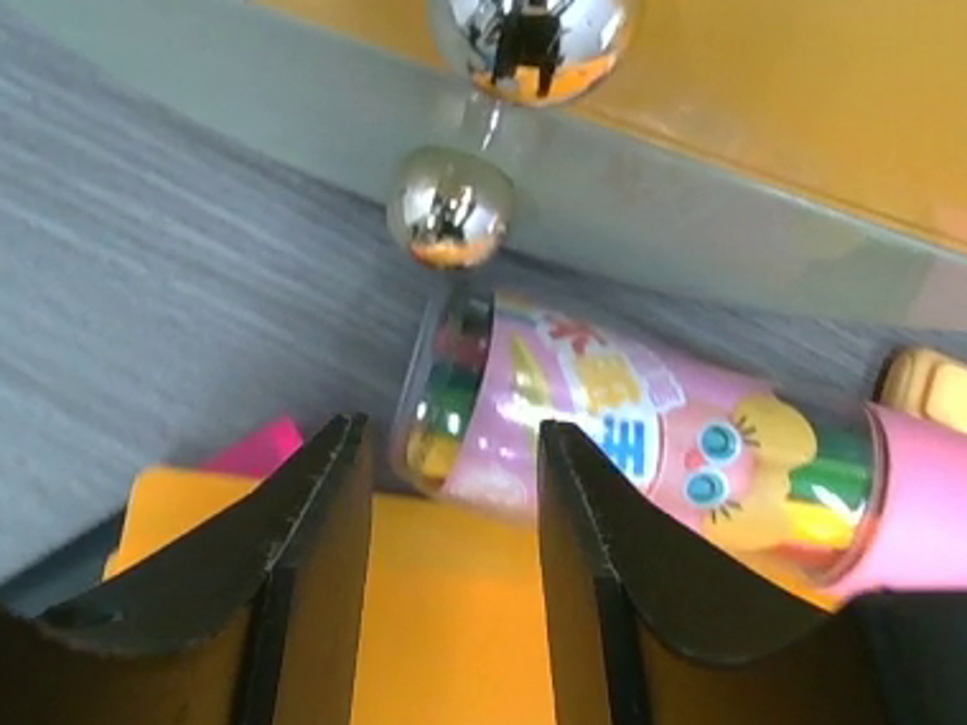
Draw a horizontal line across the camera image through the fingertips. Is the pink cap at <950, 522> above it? no
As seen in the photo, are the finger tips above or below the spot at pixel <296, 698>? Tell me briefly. The finger tips appear above the spot at pixel <296, 698> in the photo.
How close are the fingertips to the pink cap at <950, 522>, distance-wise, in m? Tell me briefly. approx 0.11 metres
